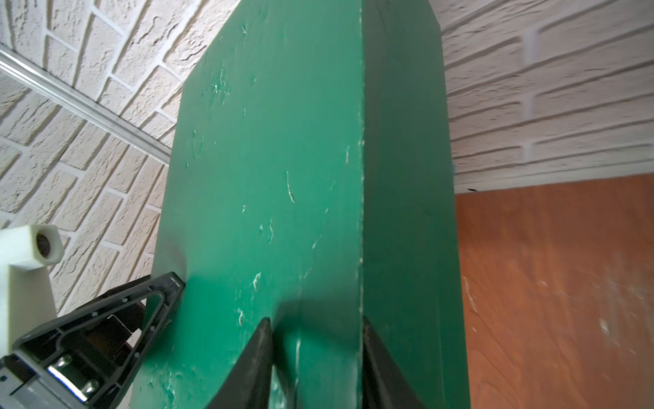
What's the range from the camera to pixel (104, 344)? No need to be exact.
17 cm

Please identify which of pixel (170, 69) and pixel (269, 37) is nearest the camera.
pixel (269, 37)

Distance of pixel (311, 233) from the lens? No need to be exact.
9 cm

